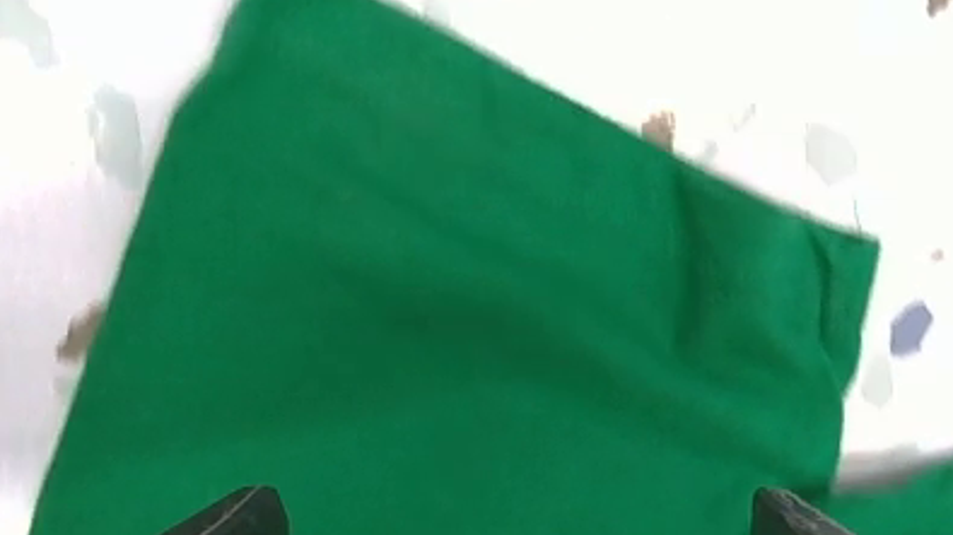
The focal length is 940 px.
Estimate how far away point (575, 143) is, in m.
0.215
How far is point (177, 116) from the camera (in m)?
0.192
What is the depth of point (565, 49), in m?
0.212
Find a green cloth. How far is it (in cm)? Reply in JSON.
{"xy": [515, 355], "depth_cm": 21.9}
